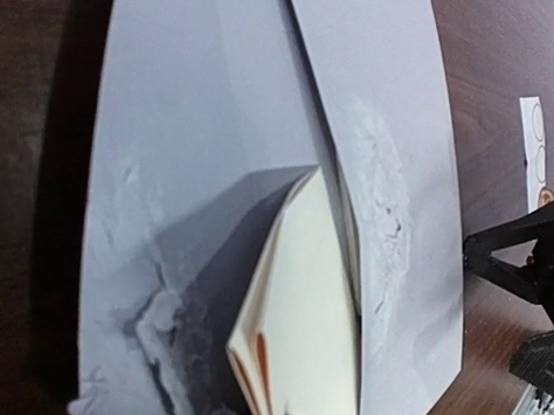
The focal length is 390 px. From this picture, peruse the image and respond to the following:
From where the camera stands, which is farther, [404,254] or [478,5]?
[478,5]

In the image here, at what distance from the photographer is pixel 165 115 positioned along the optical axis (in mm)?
79

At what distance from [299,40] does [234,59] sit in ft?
0.077

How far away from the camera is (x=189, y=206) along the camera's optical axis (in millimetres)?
84

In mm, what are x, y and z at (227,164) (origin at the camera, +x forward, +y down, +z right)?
(90, -10, -11)

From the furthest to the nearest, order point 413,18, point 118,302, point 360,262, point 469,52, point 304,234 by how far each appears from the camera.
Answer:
1. point 469,52
2. point 413,18
3. point 360,262
4. point 304,234
5. point 118,302

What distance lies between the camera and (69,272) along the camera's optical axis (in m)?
0.068

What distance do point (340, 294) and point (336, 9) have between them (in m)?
0.088

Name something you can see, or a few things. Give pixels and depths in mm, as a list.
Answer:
- folded cream letter (298, 334): 98 mm

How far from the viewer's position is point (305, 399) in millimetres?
101

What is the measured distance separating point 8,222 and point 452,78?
7.22 inches

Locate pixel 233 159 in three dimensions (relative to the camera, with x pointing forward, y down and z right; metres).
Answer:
(0.091, -0.011, -0.010)

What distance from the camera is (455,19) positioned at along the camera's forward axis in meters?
0.176

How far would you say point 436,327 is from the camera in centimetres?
16.3

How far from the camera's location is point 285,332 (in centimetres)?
9.5

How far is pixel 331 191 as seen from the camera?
0.111 meters

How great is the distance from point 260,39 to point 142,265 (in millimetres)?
62

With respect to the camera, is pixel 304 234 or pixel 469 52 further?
pixel 469 52
